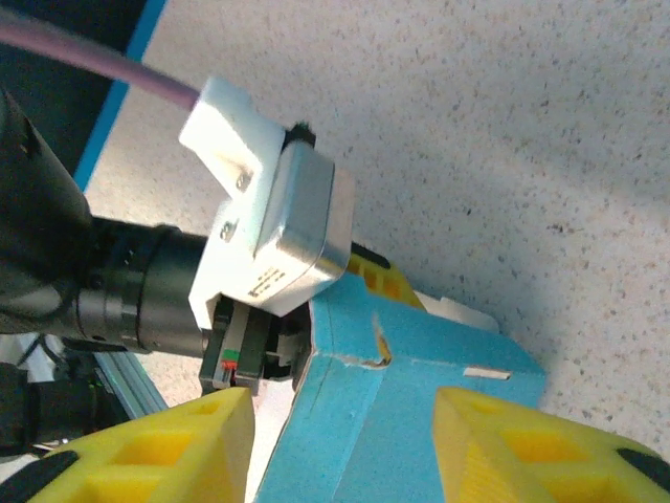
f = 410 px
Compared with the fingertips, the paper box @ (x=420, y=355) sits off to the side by 2.8 centimeters right.
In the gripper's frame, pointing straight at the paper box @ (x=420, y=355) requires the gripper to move down.
